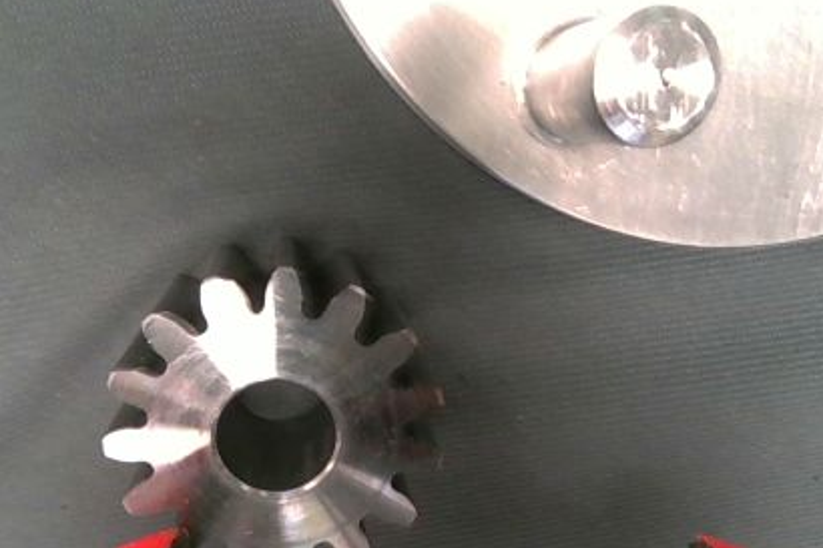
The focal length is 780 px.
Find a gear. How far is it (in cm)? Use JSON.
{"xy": [302, 458], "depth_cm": 10.6}
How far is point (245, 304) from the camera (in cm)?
9.6
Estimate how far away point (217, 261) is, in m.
0.104
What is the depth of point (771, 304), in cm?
11.9
